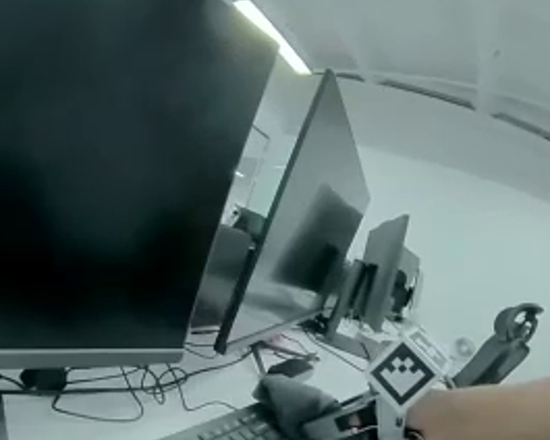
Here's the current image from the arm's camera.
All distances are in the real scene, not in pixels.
Work out how far pixel 191,366 is from pixel 233,81. Reply in plain English. 17.5 inches
What's the distance from my viewpoint to pixel 191,366? Reply in plain English. About 19.5 inches.
Find which of pixel 156,125 and pixel 42,233 lies farther from the camera. Reply in plain English. Pixel 156,125, it's more distant.
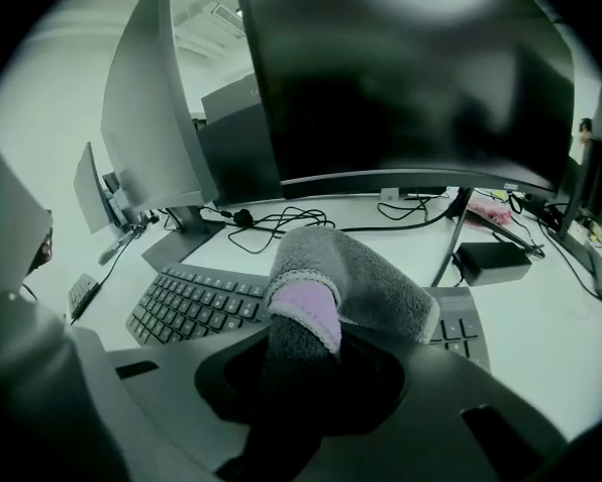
Work out how far the keyboard at 184,303 is from pixel 222,336. Reply in plain English. 5.2 inches
What's the distance from my viewpoint to pixel 308,220? Reply in plain English. About 11.7 inches.
Find which of the keyboard at 184,303 and pixel 222,336 lies farther from the camera. Reply in plain English. The keyboard at 184,303, it's more distant.
